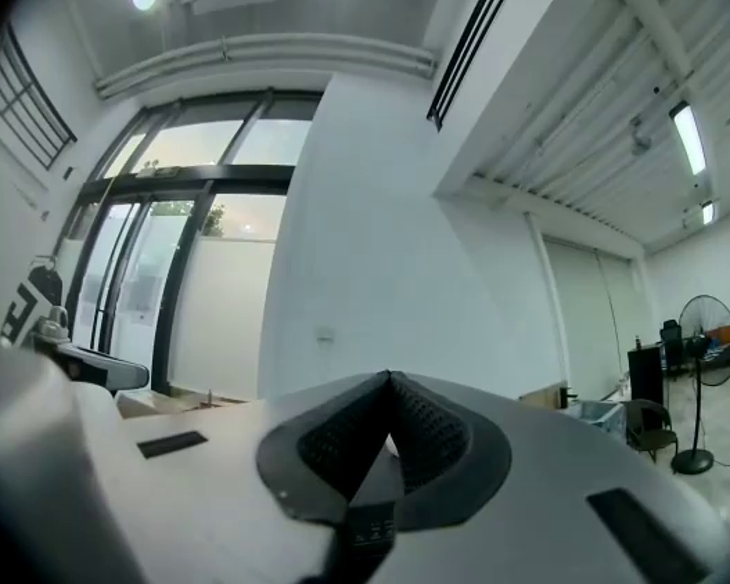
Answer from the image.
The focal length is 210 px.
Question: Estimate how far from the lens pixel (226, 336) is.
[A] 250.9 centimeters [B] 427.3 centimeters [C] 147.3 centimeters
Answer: C

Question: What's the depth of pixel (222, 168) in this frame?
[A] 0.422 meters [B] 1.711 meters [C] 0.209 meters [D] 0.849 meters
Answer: B

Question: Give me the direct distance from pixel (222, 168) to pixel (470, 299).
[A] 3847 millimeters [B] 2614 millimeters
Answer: B

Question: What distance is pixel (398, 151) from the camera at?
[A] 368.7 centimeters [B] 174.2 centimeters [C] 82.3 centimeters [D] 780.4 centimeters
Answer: B

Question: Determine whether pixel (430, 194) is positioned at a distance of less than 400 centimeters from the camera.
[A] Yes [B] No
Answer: A

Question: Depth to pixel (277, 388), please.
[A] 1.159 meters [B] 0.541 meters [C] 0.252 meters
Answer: A

